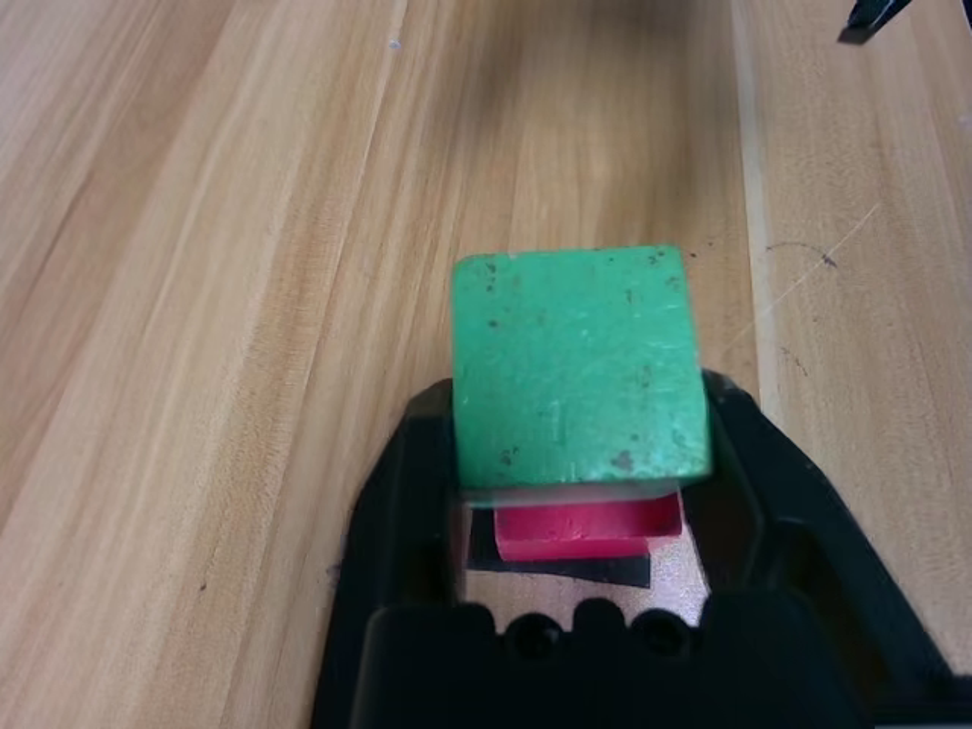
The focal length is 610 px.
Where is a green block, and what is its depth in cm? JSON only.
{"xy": [579, 395], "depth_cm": 10.4}
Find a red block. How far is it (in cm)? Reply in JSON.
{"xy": [618, 527], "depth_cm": 12.4}
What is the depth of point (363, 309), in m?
0.203
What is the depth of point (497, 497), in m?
0.110
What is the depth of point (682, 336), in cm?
10.6
